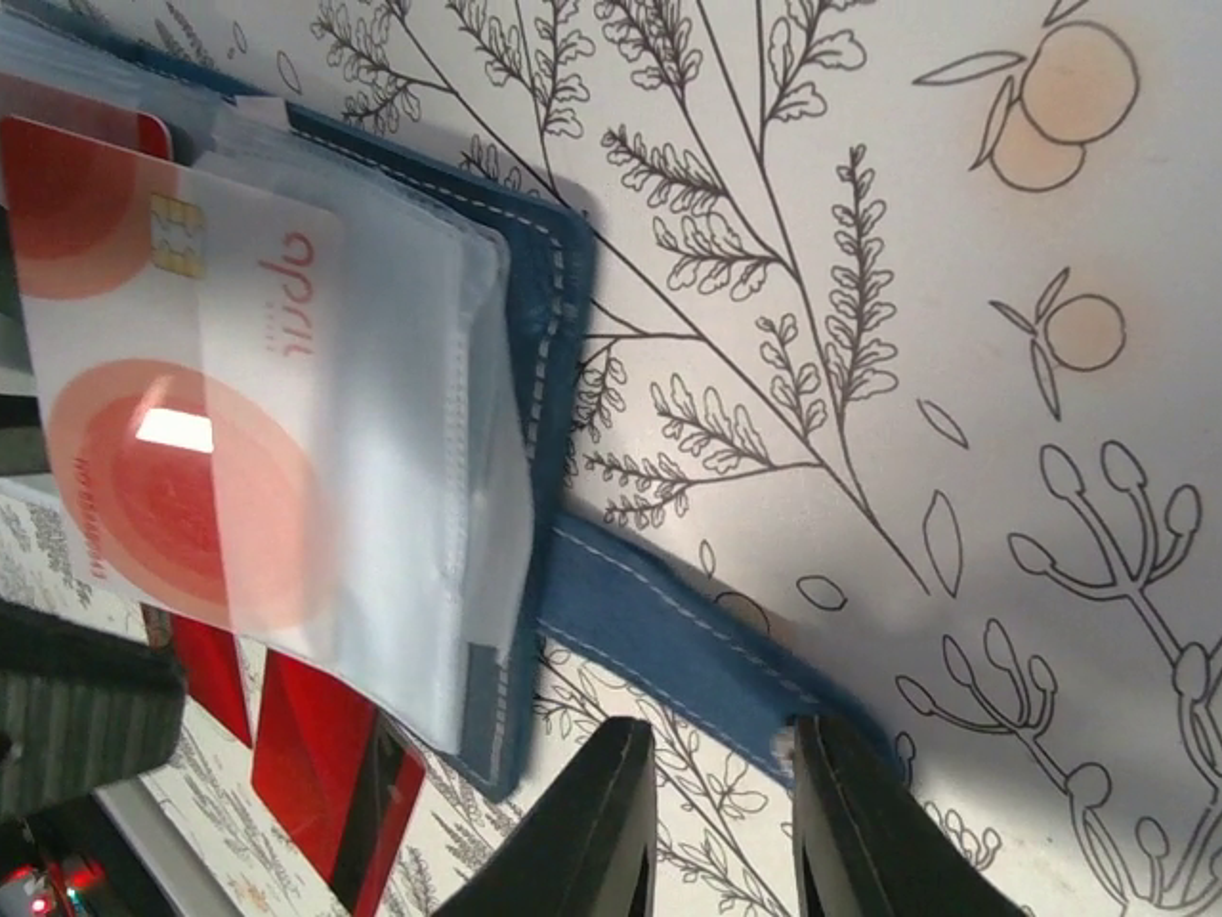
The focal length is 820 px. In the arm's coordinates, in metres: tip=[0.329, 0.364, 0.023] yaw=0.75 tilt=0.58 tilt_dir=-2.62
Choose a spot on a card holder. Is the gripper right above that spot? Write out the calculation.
Card holder: pixel (606, 602)
Going straight down, the gripper lands at: (784, 709)
Offset right in the image ≈ -0.029 m
Offset up in the image ≈ 0.007 m
Image right, in the arm's axes = (cos(yaw), sin(yaw)) = (cos(0.75), sin(0.75)) = (0.732, 0.682)
Image up, in the arm's axes = (-sin(yaw), cos(yaw)) = (-0.682, 0.732)
Move = offset right × image right + offset up × image up = -0.029 × (0.732, 0.682) + 0.007 × (-0.682, 0.732) = (-0.026, -0.015) m
New position = tip + move = (0.329, 0.364) + (-0.026, -0.015) = (0.303, 0.349) m
Distance to move = √((-0.026)² + (-0.015)²) = 0.030 m
Lined up (within 0.02 m)? 0.030 ≥ 0.02, so no
